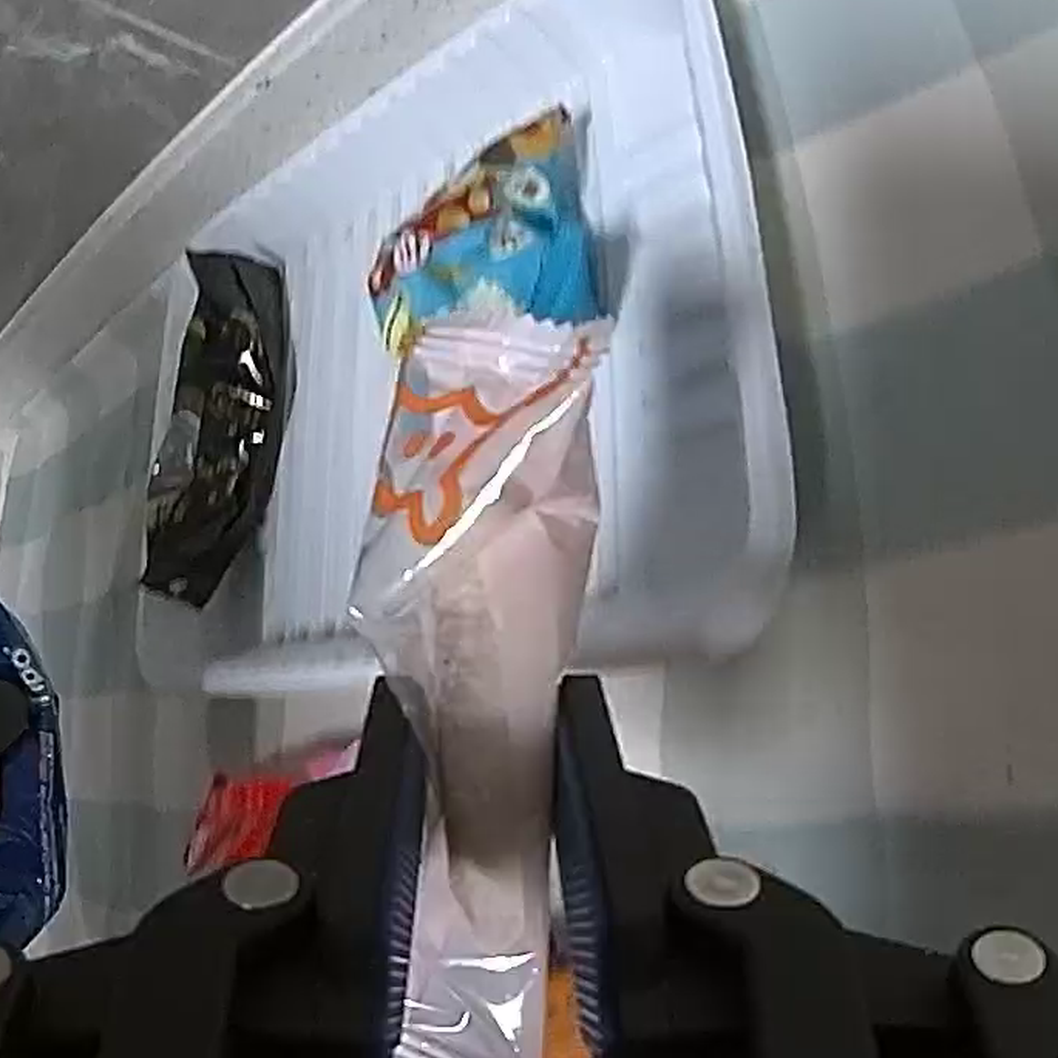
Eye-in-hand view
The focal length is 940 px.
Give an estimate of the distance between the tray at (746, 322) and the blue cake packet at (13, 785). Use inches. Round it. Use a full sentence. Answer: From the tray at (746, 322) to the blue cake packet at (13, 785) it is 9 inches.
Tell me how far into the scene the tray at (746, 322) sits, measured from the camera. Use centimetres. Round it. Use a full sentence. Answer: The tray at (746, 322) is at a depth of 18 centimetres.
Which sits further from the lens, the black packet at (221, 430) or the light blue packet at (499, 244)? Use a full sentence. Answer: Checking the light blue packet at (499, 244) against the black packet at (221, 430), the farther from the camera turns out to be the black packet.
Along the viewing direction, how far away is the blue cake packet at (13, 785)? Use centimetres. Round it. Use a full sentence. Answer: The blue cake packet at (13, 785) has a depth from the camera of 23 centimetres.
